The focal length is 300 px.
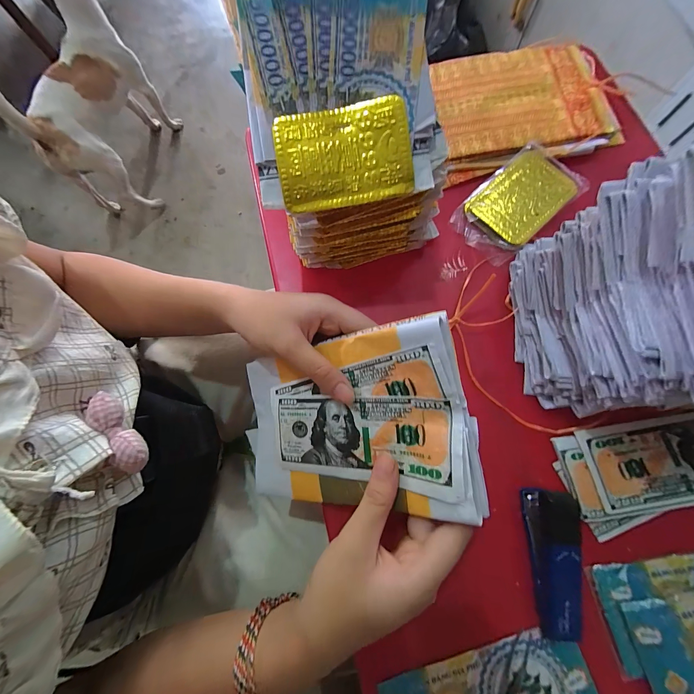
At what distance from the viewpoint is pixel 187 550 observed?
316 mm

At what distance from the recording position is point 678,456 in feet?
0.78

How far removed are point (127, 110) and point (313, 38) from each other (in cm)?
120.9

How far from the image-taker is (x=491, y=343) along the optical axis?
0.28 meters

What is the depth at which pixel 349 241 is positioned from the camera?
0.878 ft

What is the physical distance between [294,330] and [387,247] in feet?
0.43

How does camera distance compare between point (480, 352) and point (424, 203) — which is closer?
point (424, 203)

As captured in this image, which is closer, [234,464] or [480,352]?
[480,352]

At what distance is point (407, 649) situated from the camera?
0.708 ft

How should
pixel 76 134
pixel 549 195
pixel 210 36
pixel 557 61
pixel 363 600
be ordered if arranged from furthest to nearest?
pixel 210 36 → pixel 76 134 → pixel 557 61 → pixel 549 195 → pixel 363 600

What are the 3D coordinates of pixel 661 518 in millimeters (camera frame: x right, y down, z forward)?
(244, 133, 232)

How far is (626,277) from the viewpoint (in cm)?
19.0

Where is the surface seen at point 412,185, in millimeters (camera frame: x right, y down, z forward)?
(46, -113, 209)

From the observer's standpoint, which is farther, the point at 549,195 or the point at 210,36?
the point at 210,36

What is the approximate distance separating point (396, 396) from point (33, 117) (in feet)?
3.33

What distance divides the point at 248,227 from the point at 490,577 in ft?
3.19

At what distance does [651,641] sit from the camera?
205 mm

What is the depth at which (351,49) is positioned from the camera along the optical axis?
0.661 feet

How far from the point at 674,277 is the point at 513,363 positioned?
121 millimetres

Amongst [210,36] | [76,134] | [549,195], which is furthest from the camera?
[210,36]

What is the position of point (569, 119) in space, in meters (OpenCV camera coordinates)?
(0.236, -0.242, 0.318)

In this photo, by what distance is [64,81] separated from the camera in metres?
0.72

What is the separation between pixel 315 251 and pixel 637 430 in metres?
0.31
